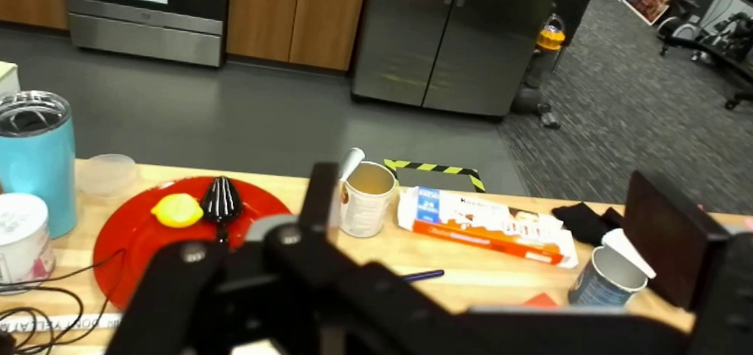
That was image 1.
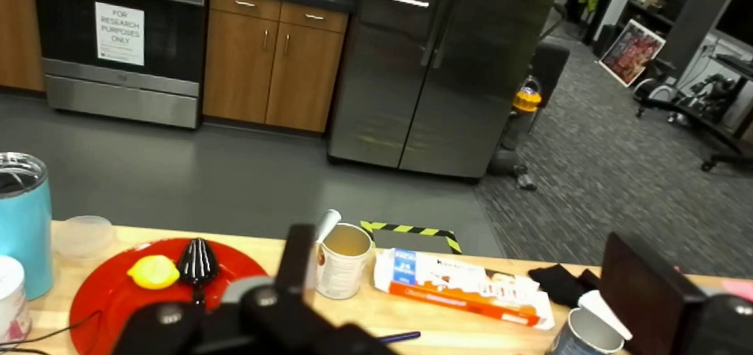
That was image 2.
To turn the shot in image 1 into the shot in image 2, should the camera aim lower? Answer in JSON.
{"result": "no"}
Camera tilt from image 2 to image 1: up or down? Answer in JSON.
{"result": "down"}
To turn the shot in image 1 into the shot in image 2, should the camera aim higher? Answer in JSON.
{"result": "yes"}
